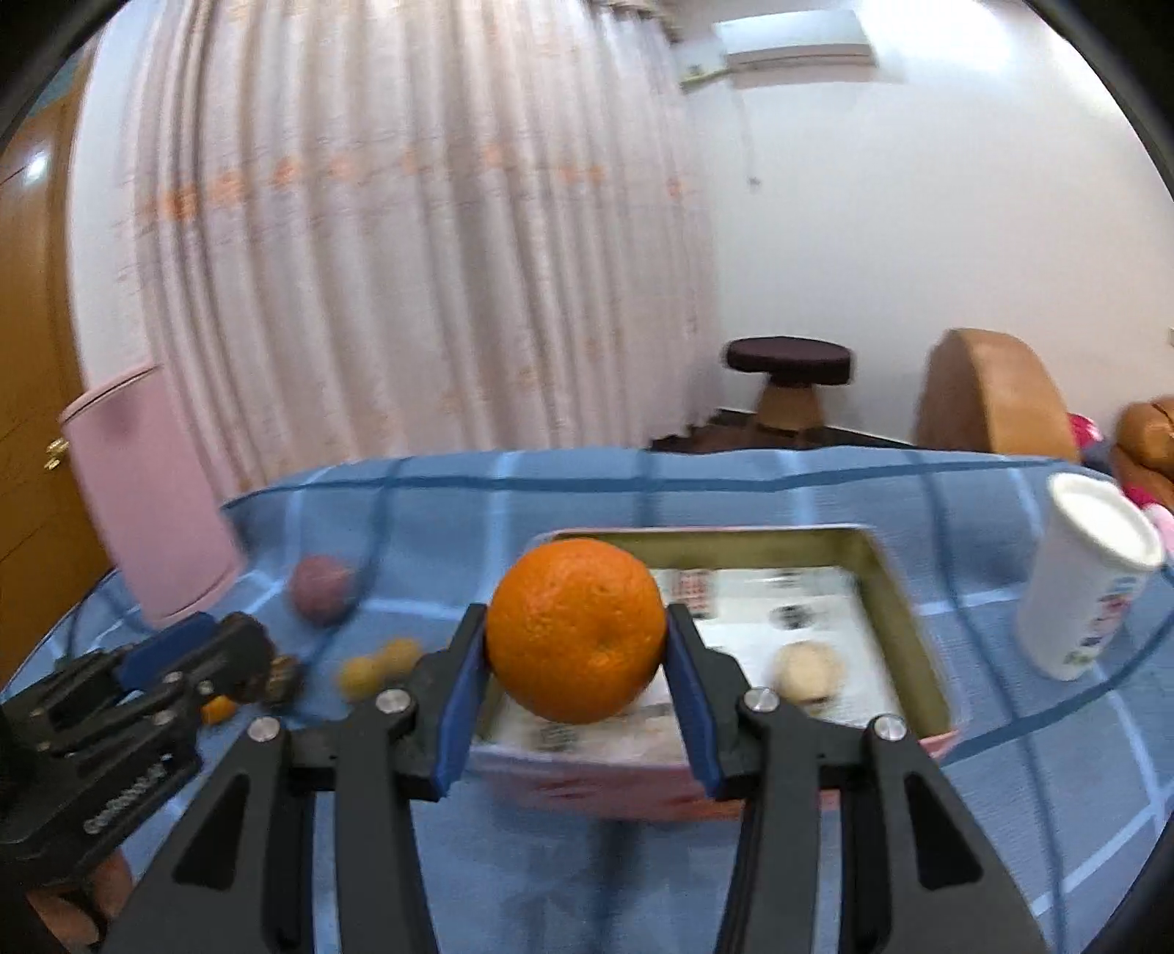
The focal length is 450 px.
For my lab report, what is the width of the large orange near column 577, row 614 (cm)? Roughly 4.3 cm.
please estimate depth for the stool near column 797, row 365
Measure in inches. 65.0 in.
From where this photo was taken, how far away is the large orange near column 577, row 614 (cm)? The large orange near column 577, row 614 sits about 9.8 cm away.
